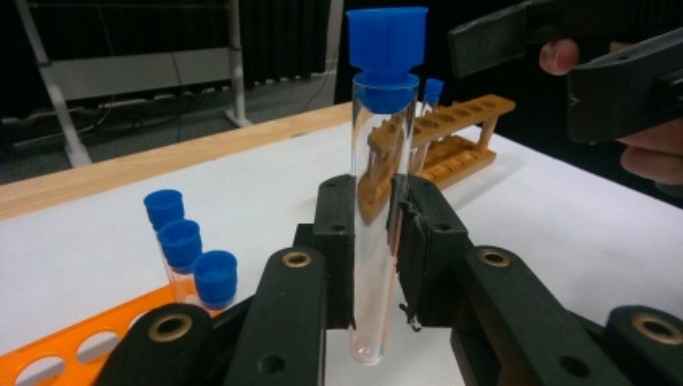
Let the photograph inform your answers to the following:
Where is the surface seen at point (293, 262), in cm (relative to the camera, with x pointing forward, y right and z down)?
(7.3, -1.0, 1.4)

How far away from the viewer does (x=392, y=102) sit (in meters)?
0.06

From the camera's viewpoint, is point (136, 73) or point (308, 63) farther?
point (308, 63)

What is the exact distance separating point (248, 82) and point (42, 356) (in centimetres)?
240.3

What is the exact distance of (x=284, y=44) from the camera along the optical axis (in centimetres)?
241.0

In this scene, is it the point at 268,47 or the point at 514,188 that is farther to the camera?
the point at 268,47

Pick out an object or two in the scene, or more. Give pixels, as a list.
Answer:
- clear test tube (385, 137)

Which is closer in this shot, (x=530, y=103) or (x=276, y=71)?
(x=530, y=103)

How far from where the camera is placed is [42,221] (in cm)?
30.1

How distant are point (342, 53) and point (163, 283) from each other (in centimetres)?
142.4

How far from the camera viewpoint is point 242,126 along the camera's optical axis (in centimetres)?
184.5

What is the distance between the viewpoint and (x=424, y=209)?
0.08m

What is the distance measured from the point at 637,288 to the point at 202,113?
80.94 inches

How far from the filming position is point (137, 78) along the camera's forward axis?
1.52 metres

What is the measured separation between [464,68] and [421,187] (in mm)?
125

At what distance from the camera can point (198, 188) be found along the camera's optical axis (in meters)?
0.36

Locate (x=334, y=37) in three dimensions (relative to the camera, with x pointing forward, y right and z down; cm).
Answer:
(277.1, -5.9, -124.2)

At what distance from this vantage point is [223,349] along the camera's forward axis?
0.07 meters
